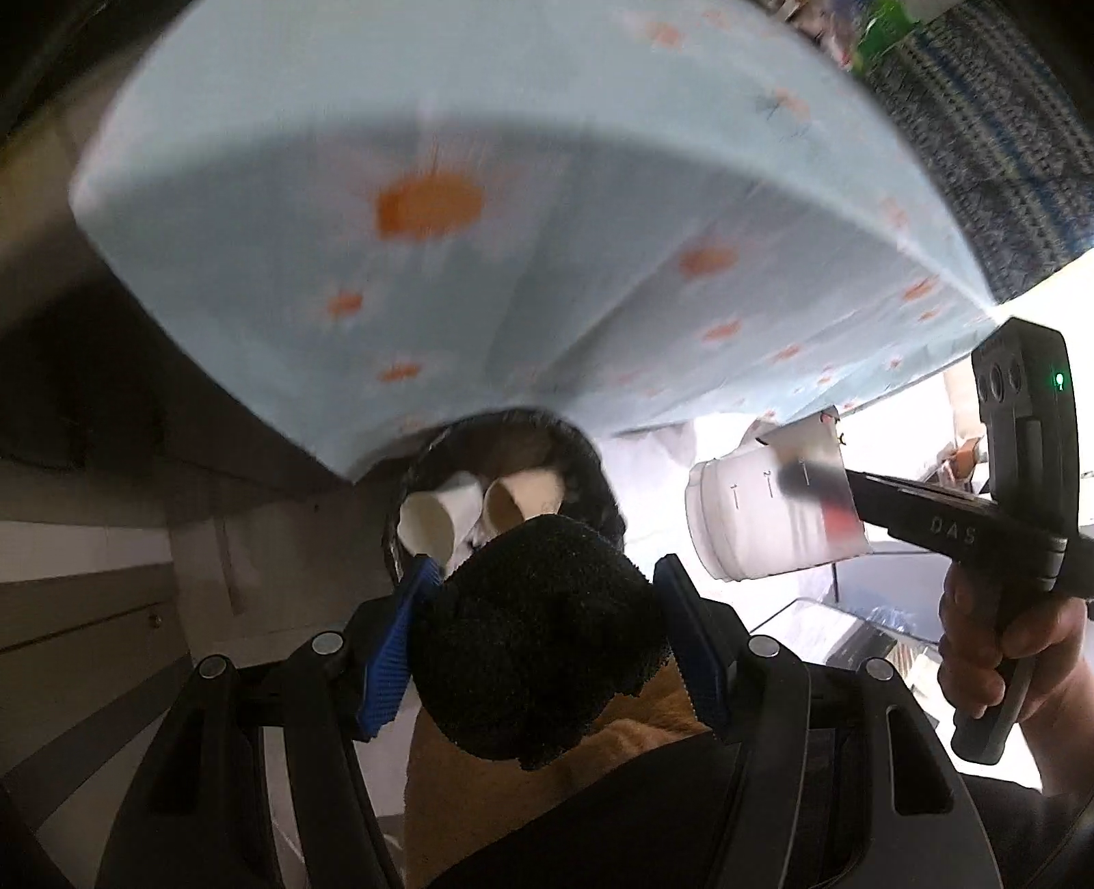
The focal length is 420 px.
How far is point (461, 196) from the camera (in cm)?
8.1
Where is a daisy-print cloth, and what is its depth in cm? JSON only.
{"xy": [393, 217], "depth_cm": 8.1}
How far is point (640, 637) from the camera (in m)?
0.098
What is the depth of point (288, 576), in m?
0.731
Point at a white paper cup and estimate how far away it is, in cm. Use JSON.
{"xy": [435, 520], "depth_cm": 38.1}
